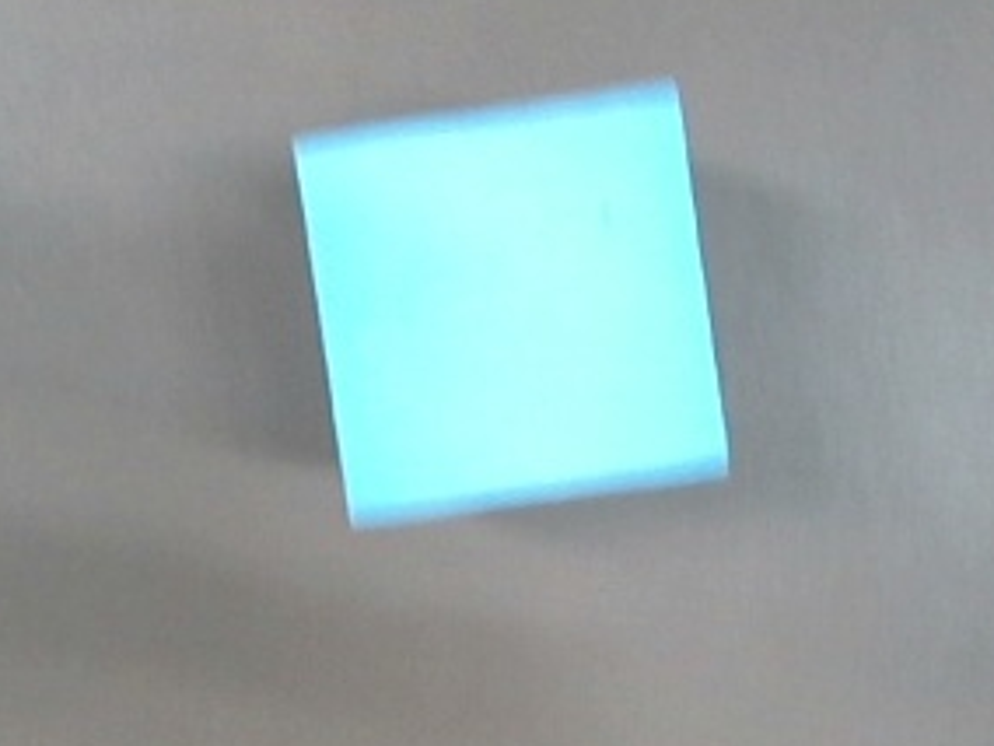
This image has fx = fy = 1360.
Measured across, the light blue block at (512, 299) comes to 2.3in.
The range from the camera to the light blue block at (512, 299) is 8.3in.
